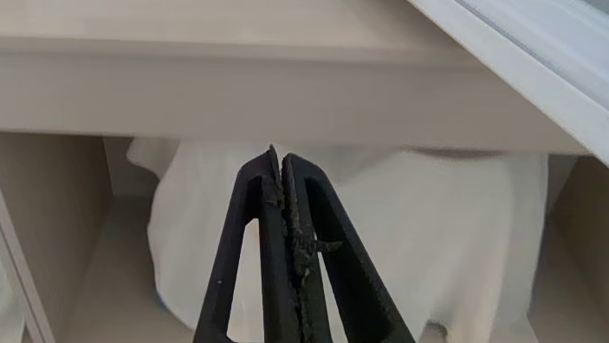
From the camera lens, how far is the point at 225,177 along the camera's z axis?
0.670 meters

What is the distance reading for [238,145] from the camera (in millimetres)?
650

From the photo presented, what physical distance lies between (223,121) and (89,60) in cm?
12.7

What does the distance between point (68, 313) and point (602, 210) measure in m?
0.824

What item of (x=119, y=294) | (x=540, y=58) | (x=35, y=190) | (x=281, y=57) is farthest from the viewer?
(x=119, y=294)

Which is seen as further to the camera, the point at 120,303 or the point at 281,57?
the point at 120,303

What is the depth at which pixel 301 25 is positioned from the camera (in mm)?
489

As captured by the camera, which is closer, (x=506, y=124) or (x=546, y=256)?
(x=506, y=124)

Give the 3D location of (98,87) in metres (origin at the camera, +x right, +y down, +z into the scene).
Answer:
(-0.182, -0.074, 0.482)

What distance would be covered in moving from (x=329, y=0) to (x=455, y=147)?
0.178 meters

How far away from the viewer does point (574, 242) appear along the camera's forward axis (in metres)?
0.982

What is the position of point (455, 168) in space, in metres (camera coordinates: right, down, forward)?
(0.171, -0.003, 0.675)

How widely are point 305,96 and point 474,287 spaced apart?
16.18 inches

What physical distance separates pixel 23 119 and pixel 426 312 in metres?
0.571

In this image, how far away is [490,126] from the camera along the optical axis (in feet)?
1.735

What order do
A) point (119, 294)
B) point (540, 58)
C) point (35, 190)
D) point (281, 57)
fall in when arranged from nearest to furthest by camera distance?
point (540, 58) < point (281, 57) < point (35, 190) < point (119, 294)

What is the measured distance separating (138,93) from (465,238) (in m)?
0.447

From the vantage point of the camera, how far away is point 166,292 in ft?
2.481

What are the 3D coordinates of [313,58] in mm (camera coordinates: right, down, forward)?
(6, -92, 471)

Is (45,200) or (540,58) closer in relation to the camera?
(540,58)

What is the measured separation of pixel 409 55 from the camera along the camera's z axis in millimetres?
474

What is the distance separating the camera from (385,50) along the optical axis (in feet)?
1.545

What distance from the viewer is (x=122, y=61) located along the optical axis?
0.467 metres
